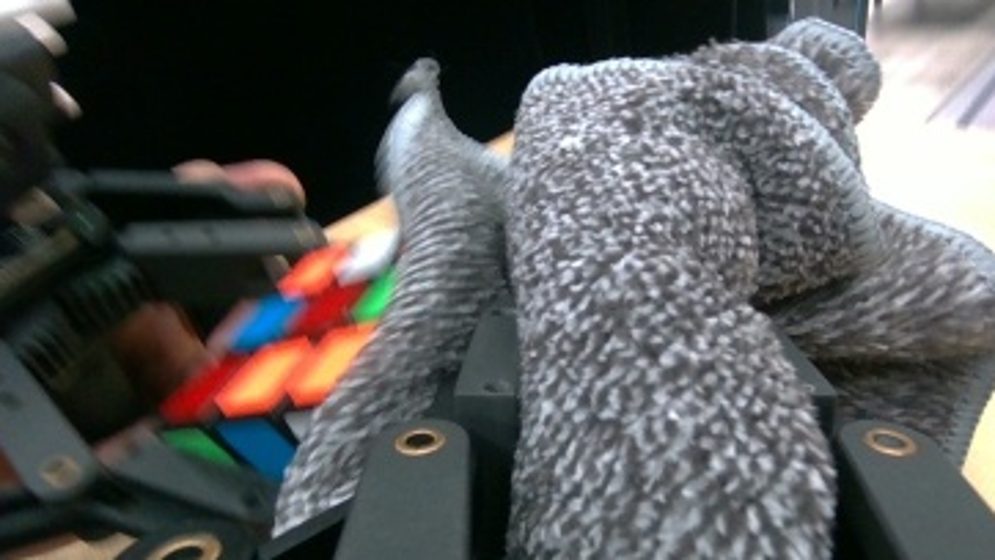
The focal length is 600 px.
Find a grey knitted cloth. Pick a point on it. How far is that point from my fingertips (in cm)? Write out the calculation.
Where the fingertips would meet: at (617, 344), depth ≈ 11.2 cm
Grey knitted cloth: at (702, 237), depth ≈ 8.2 cm
Ahead = object depth - fingertip depth = 8.2 - 11.2 = -3.0 cm
Right of the fingertips ≈ 0.9 cm
Down from the fingertips ≈ -1.7 cm
Distance = sqrt(ahead^2 + right^2 + down^2) = sqrt((-3.0)^2 + 0.9^2 + (-1.7)^2) = 3.6 cm
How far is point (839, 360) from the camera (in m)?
0.109
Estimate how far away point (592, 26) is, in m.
1.338
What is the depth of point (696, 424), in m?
0.063
